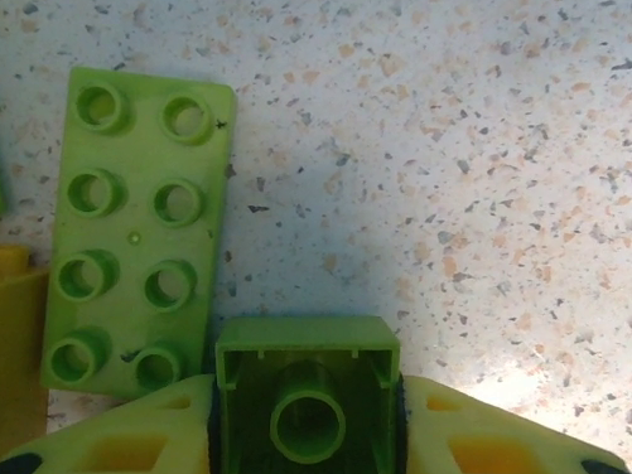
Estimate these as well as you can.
the point at x=437, y=47 range from camera: 10.4 centimetres
which nearer the point at x=10, y=458 or the point at x=331, y=402: The point at x=10, y=458
distance from the point at x=443, y=254 to the point at x=437, y=47: 4.4 centimetres
estimated 3D distance, the point at x=411, y=44 to the point at x=471, y=312: 5.9 centimetres
